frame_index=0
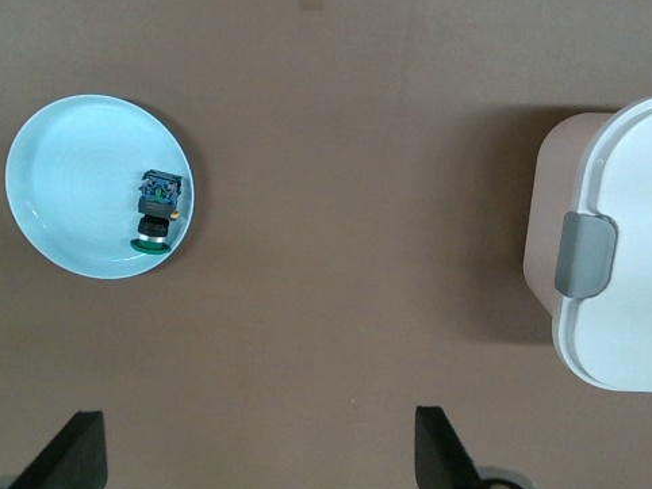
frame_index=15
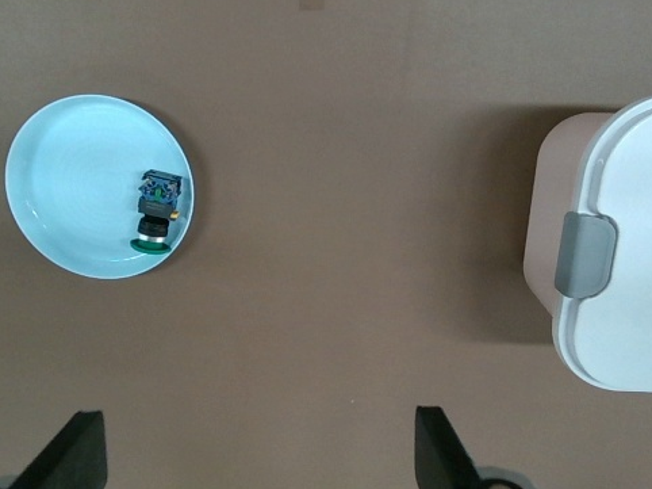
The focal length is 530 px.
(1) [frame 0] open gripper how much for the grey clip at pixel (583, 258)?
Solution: 1.5 inches.
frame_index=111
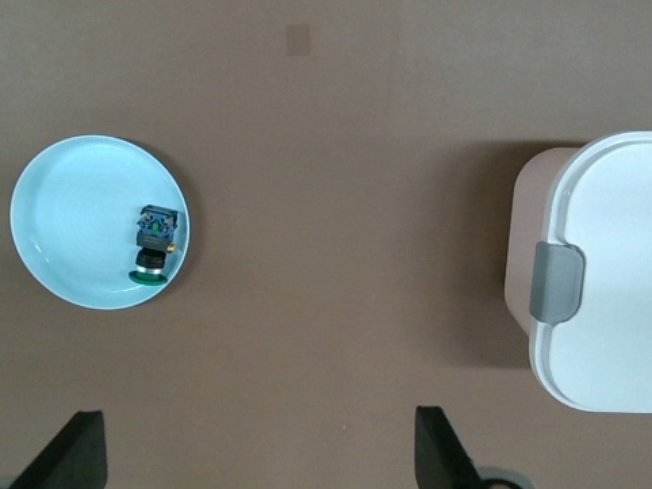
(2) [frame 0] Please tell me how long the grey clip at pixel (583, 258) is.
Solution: 2.6 inches.
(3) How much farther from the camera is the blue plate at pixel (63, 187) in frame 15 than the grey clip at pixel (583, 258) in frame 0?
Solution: 5.6 inches.
